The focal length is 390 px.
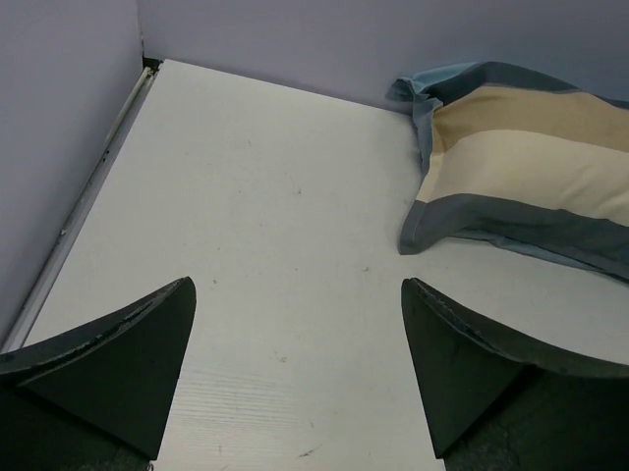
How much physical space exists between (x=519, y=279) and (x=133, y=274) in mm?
580

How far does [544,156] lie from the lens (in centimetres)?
57.0

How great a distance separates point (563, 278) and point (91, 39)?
0.84 metres

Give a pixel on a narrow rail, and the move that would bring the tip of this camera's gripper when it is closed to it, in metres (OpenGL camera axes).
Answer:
[88,186], offset (-0.318, 0.094, -0.404)

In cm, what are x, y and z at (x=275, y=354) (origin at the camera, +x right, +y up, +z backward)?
(-4.4, -13.8, -46.6)

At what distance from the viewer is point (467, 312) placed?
4.14 inches

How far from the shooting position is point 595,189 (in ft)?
1.90

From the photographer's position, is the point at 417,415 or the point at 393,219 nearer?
the point at 417,415

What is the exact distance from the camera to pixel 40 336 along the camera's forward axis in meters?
0.42

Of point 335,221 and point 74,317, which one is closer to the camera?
point 74,317

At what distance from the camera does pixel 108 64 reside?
2.035ft

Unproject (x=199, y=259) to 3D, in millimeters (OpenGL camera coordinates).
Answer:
(-151, -26, -514)

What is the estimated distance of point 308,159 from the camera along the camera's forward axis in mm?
671

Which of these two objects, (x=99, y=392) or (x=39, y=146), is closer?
(x=99, y=392)

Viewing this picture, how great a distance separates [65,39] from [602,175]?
78.1 centimetres

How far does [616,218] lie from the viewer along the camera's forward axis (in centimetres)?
59.8

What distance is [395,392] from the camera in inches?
18.65

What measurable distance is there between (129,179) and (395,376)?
0.46 metres
